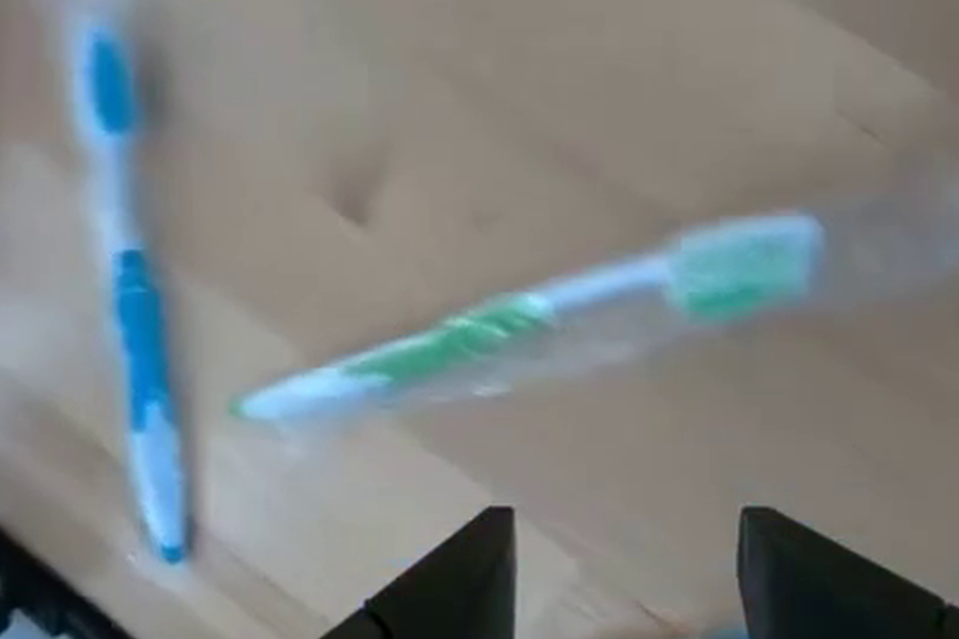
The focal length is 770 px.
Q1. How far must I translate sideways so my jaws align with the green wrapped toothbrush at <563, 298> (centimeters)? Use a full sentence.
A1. The left/right gap between the gripper fingers and the green wrapped toothbrush at <563, 298> measures 1.1 centimeters to the left.

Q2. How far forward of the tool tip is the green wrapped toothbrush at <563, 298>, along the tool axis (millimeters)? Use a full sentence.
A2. Along the gripper's pointing direction, the green wrapped toothbrush at <563, 298> lies ahead of the fingertips by 85 millimeters.

